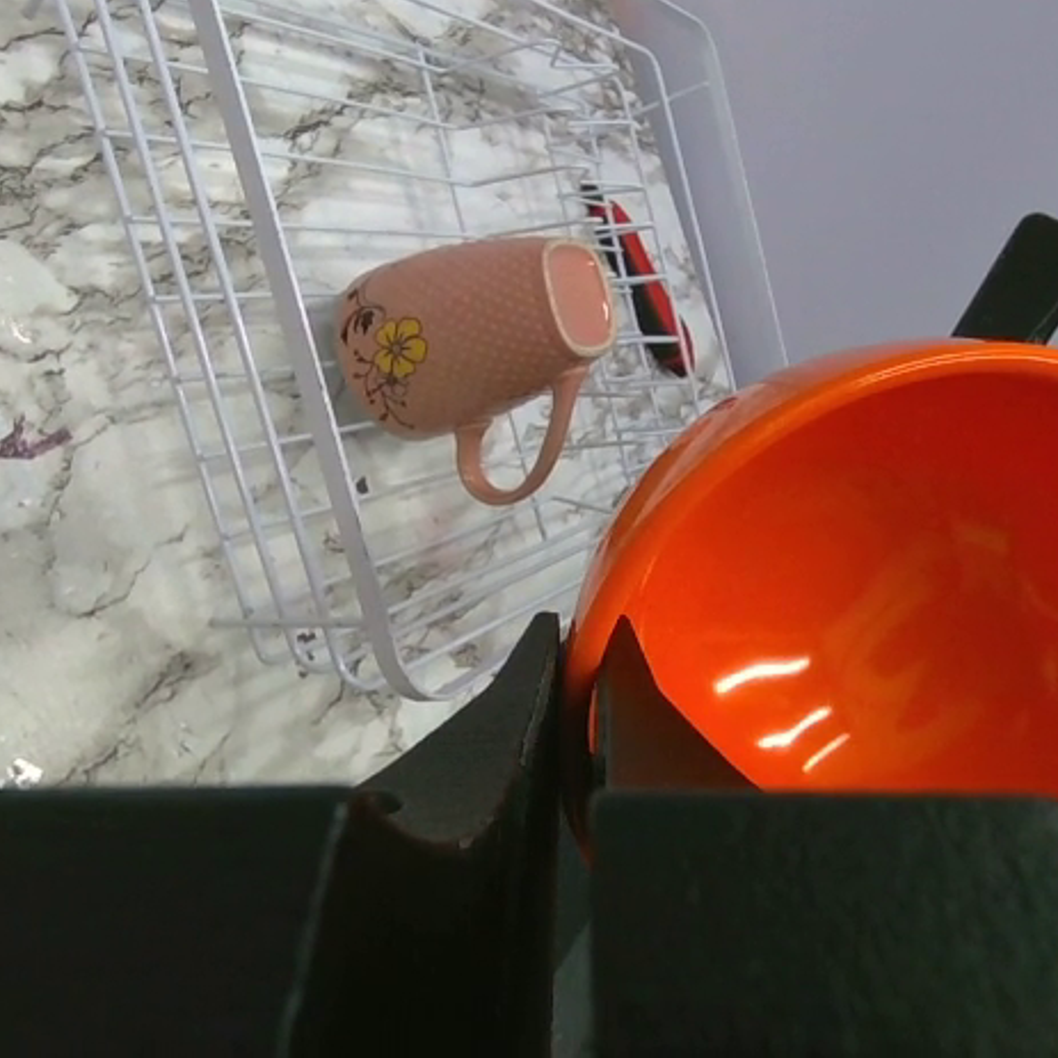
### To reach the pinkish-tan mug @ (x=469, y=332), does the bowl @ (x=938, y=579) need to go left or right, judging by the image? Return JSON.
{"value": "left"}

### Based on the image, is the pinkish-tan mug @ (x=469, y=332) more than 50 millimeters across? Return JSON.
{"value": true}

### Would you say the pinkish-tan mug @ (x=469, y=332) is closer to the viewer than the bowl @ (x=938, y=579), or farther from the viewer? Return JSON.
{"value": "farther"}

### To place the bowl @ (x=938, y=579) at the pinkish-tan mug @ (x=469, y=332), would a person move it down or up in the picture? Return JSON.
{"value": "up"}

